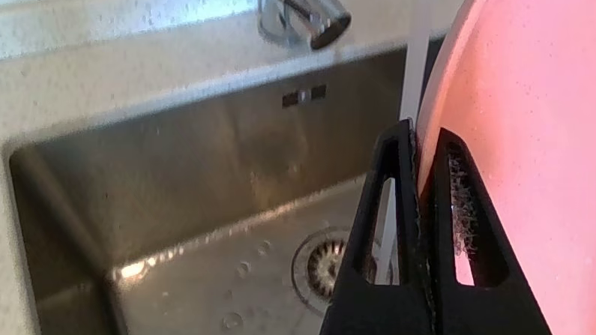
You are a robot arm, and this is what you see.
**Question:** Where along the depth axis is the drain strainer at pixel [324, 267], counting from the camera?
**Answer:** ~55.6 cm

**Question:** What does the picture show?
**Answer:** A black gripper holds a pink object over a stainless steel sink set in a pale speckled countertop.

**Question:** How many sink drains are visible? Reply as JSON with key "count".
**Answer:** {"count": 1}

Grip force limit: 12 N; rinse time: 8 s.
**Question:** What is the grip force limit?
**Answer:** The grip force limit is 12 N.

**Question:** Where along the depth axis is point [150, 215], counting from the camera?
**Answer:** ~51.1 cm

